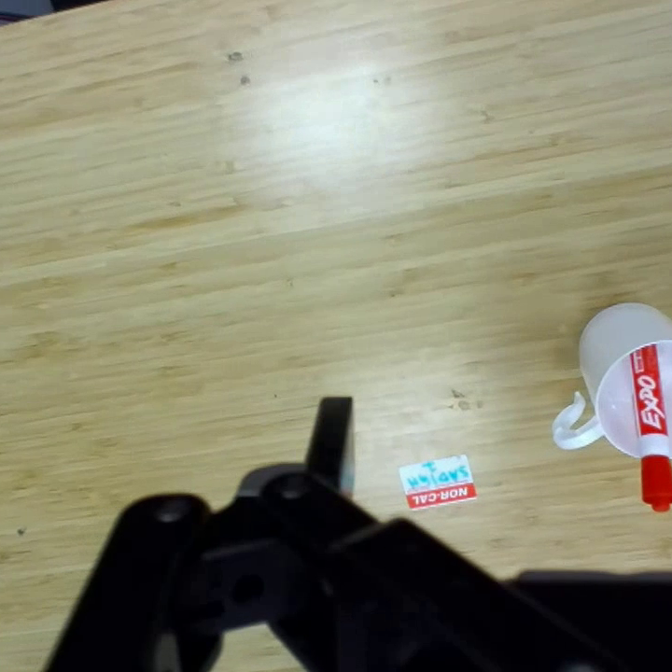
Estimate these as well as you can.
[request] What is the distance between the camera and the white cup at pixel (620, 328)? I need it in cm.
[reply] 40.8 centimetres, roughly.
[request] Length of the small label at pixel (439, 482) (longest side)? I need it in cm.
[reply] close to 5.2 centimetres
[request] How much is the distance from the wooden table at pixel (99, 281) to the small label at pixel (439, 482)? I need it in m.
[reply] They're about 0.277 metres apart.
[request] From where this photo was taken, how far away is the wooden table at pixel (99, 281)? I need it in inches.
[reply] I'd estimate 18.4 inches.
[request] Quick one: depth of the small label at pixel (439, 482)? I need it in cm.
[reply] It's about 50.4 centimetres away.
